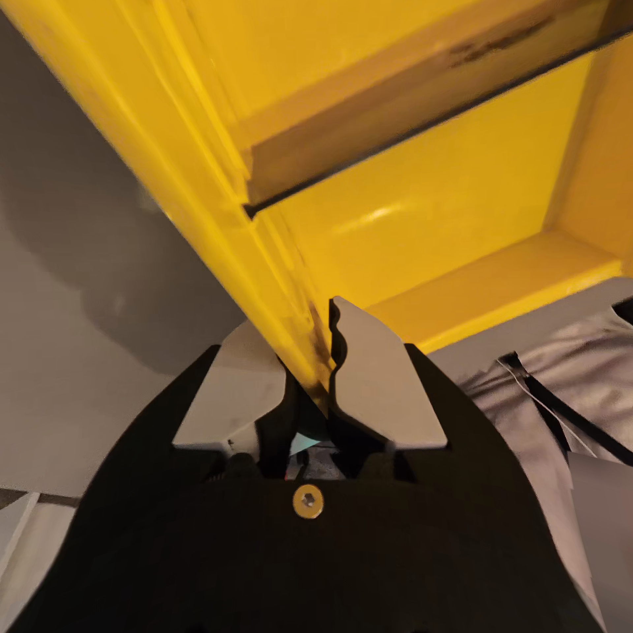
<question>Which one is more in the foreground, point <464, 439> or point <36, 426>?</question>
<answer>point <464, 439></answer>
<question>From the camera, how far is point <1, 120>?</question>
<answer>100 mm</answer>
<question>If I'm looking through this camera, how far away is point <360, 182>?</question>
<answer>148 mm</answer>
